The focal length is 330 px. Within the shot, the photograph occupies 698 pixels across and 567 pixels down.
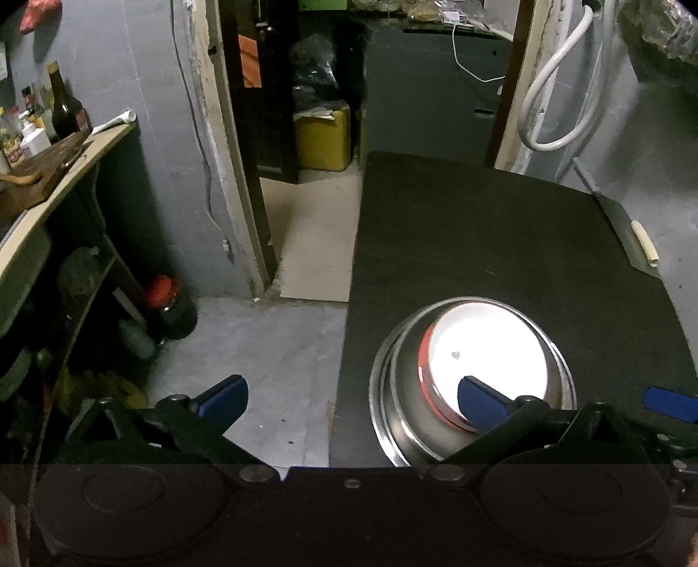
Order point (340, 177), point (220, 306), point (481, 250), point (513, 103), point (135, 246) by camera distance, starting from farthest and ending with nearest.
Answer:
point (340, 177), point (220, 306), point (135, 246), point (513, 103), point (481, 250)

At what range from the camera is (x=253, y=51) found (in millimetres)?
1067

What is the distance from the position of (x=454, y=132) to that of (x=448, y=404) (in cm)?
106.8

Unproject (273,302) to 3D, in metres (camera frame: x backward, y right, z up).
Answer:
(-1.199, -0.297, -0.010)

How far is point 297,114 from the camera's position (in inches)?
53.91

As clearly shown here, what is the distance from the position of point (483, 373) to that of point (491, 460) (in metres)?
0.125

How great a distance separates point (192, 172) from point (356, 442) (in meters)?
0.812

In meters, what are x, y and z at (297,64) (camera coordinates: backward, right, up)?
(-1.260, -0.268, 1.134)

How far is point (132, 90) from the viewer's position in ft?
1.727

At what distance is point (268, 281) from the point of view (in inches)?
47.30

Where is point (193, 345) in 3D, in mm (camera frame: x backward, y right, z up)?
(-1074, -579, -167)

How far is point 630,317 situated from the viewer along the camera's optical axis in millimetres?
293

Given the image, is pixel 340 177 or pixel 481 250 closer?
pixel 481 250

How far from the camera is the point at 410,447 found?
185 millimetres

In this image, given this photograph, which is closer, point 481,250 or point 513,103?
point 481,250

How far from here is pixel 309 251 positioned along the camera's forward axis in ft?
4.380

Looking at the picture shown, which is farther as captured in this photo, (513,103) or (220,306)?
(220,306)

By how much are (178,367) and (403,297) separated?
3.304 feet

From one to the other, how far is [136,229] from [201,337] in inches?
17.88

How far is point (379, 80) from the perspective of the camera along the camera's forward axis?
2.853 ft

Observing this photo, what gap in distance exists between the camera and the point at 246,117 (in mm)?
771

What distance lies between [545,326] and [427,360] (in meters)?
0.183

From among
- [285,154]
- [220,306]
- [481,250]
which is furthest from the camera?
[285,154]
